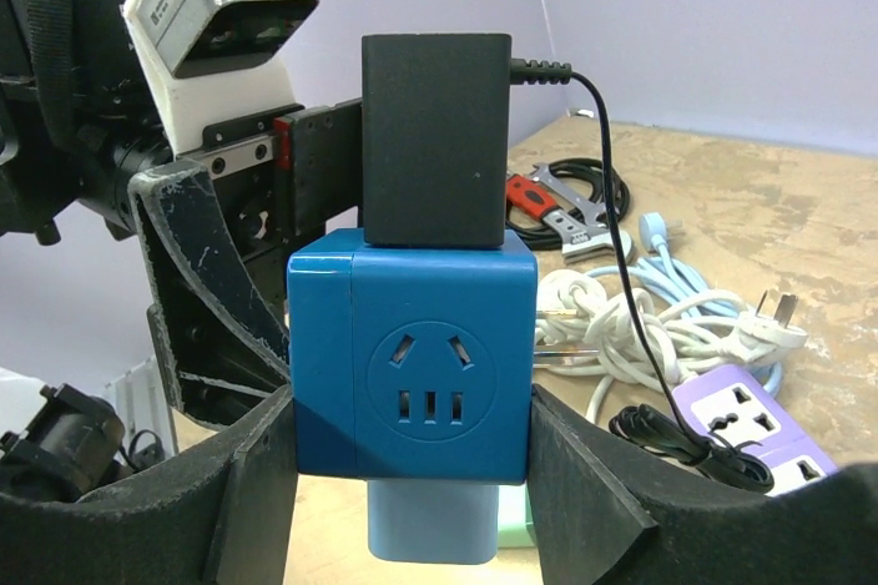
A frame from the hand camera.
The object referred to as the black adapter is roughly 1.9 inches long.
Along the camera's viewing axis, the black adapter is 4.8 inches out.
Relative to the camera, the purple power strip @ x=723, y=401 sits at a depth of 12.3 inches.
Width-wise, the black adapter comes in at 1.3 inches.
